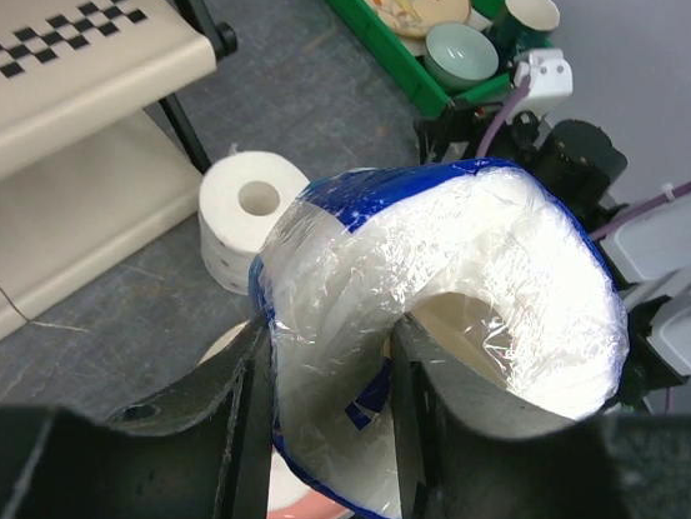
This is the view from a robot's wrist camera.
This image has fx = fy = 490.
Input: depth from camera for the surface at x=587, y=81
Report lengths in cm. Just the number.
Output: 73.7
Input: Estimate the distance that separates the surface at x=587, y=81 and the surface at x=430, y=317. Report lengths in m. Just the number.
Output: 0.745
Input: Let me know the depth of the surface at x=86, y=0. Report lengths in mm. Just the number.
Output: 364
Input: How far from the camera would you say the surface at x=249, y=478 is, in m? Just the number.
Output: 0.091
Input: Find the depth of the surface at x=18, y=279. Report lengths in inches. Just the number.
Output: 18.3
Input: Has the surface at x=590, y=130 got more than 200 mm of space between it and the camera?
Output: yes
